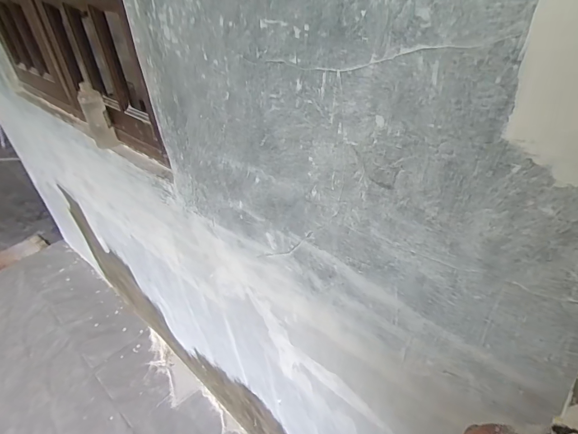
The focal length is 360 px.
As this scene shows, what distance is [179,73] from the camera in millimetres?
513

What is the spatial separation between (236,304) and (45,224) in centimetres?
216.6

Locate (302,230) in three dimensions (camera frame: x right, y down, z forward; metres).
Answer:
(0.019, 0.019, 0.490)

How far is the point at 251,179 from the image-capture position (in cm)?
51.8

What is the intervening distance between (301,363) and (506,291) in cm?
47.9

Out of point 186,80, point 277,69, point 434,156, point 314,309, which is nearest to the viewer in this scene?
point 434,156

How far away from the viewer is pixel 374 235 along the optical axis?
15.85 inches

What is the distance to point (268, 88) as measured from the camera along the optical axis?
16.03 inches

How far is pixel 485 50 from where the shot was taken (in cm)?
24.6

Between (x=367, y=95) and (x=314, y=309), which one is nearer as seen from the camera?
(x=367, y=95)

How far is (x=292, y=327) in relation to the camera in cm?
65.7

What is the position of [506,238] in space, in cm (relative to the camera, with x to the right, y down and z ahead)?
(17.9, 1.7, 29.8)

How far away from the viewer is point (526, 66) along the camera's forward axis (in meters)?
0.234

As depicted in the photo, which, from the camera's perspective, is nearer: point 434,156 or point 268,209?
point 434,156

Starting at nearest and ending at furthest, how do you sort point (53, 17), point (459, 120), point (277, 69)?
point (459, 120) → point (277, 69) → point (53, 17)

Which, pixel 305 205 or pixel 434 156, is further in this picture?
pixel 305 205

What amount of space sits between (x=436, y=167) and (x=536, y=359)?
19.8 centimetres

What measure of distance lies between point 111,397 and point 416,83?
1.759 m

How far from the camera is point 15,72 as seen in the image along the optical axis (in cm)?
127.5

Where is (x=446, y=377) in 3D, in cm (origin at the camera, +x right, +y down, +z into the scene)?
(18.6, 19.0, 42.7)

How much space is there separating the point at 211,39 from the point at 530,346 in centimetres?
46.6

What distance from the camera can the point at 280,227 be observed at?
0.523m

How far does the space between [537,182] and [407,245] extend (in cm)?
13.8
